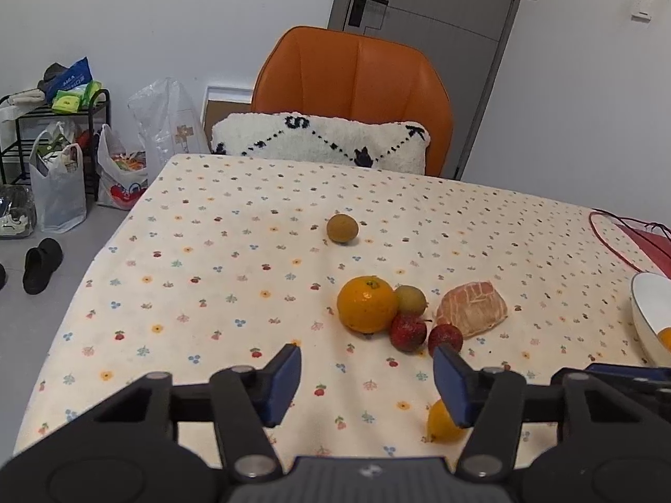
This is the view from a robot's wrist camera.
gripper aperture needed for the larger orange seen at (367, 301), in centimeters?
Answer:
4.0
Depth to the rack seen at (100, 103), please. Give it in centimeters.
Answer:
135.3
